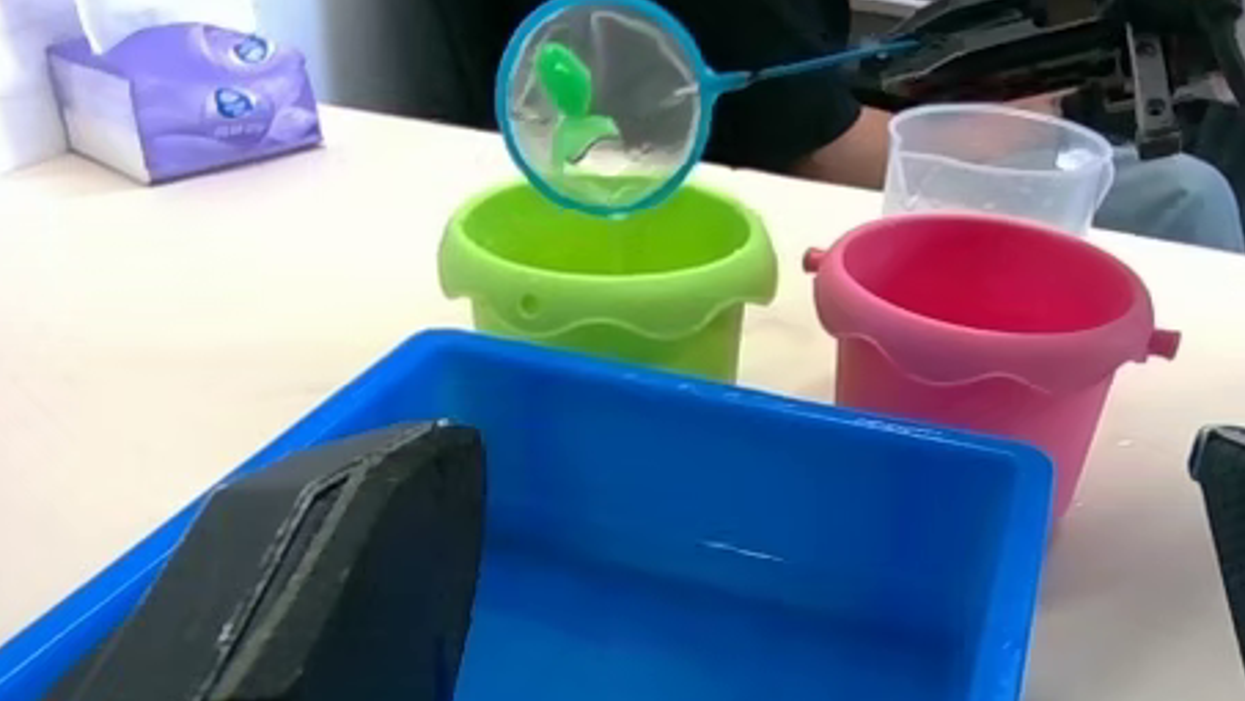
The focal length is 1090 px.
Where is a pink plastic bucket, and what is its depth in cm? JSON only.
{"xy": [922, 331], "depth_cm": 33.5}
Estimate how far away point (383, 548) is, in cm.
7.0
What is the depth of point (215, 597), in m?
0.063
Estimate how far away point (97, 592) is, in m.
0.232
